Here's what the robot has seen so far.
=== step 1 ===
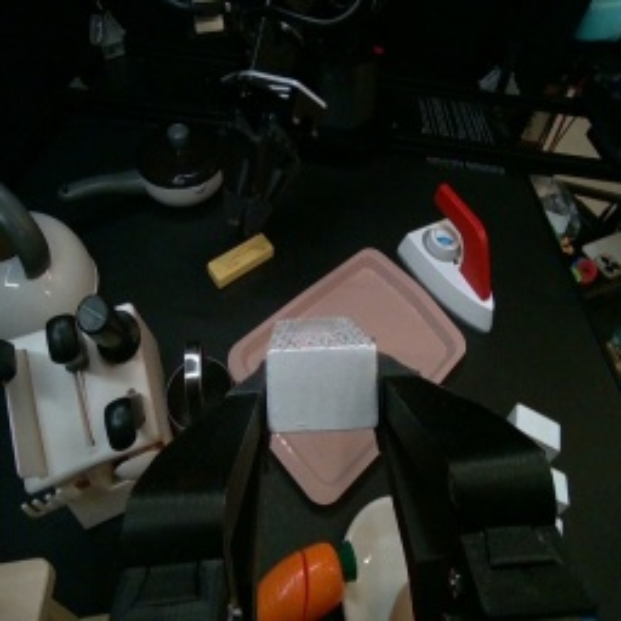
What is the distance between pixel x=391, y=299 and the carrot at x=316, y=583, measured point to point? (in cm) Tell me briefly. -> I get 25.4 cm.
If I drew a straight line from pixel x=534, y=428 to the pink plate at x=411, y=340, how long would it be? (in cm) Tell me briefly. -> approx 13.4 cm
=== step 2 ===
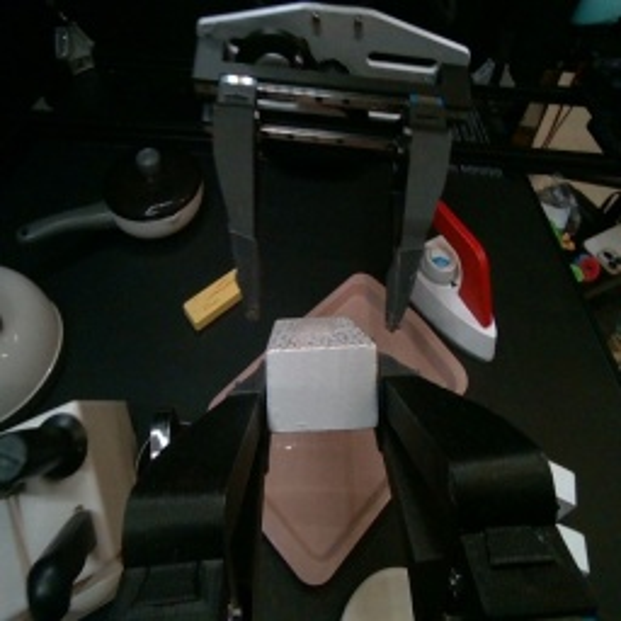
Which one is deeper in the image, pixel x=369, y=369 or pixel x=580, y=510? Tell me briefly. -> Pixel x=580, y=510 is the farther one.
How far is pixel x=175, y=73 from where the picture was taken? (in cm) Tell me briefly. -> Estimated at 69.3 cm.
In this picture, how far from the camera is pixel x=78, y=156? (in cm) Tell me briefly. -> Estimated at 55.7 cm.
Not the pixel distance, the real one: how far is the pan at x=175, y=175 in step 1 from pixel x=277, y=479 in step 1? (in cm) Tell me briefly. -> Roughly 32.4 cm.
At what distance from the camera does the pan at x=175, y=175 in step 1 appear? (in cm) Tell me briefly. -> Its depth is about 49.0 cm.
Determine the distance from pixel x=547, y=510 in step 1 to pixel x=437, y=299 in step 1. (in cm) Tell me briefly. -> About 39.3 cm.
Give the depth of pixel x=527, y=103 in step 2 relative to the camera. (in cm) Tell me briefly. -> About 64.2 cm from the camera.
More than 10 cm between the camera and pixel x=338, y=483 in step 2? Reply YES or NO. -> YES
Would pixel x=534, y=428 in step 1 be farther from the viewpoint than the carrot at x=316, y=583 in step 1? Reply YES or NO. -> YES
